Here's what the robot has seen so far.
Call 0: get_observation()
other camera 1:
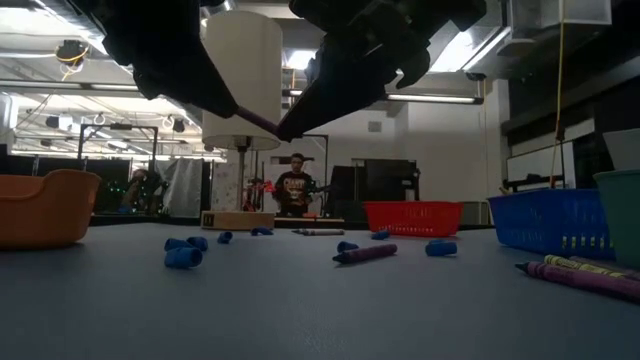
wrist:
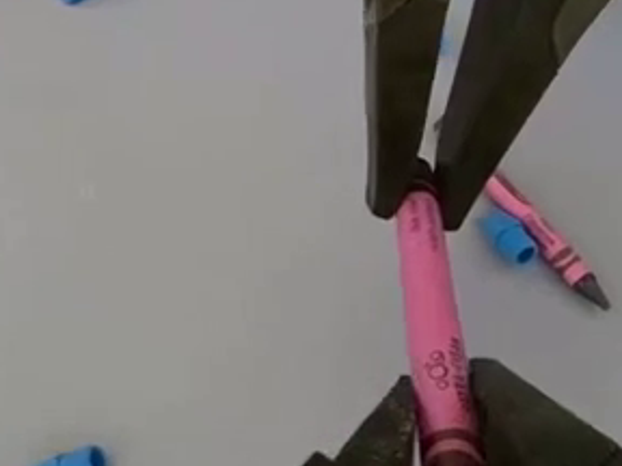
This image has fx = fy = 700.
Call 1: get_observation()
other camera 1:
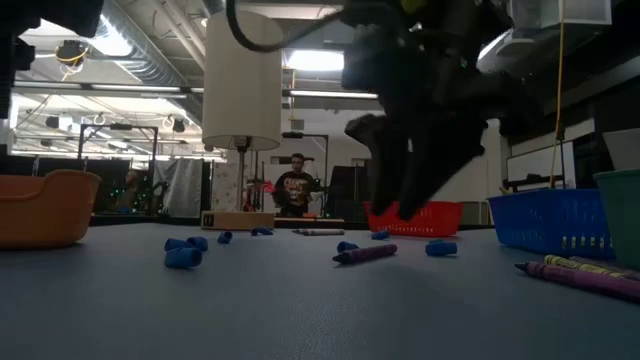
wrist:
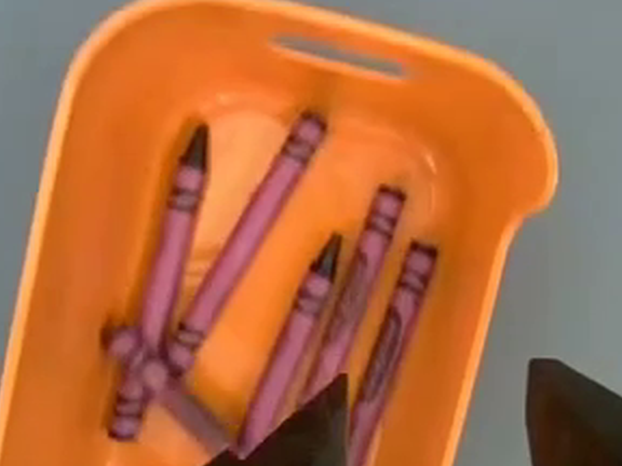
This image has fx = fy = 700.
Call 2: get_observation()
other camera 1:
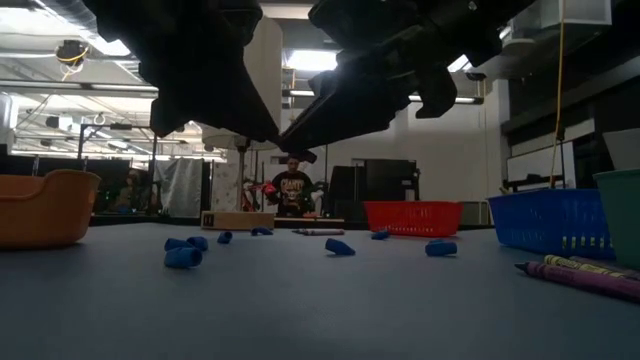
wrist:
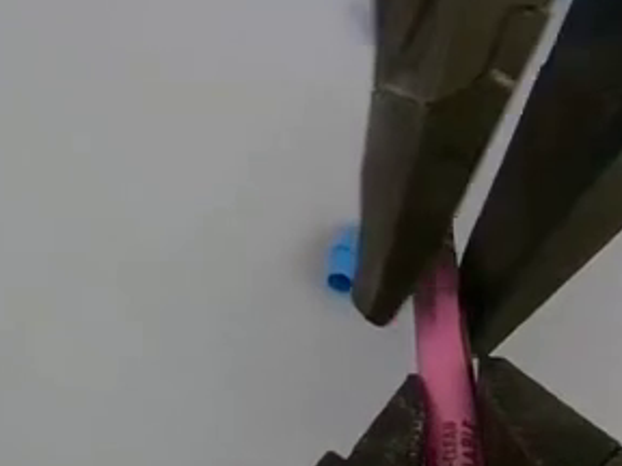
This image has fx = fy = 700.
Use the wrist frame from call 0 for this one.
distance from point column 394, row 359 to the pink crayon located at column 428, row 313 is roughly 4.6 in
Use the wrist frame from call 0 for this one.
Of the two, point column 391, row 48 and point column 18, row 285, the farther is point column 18, row 285.
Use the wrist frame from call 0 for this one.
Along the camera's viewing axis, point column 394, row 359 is 8.8 in out.
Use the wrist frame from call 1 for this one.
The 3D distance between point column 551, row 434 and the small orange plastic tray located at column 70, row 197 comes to 4.3 in.
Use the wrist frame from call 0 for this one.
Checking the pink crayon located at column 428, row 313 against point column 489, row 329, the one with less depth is the pink crayon located at column 428, row 313.
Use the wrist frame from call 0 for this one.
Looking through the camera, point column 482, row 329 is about 8.9 in away.
